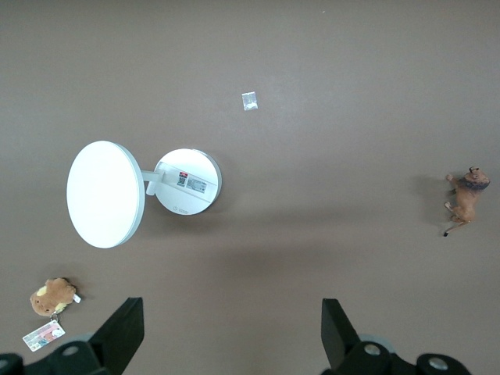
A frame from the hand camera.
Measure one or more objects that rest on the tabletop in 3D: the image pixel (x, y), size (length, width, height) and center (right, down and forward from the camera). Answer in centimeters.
lion figurine: [468, 189], [11.5, 4.7, 6.1], [35.7, 2.5, 50.6] cm

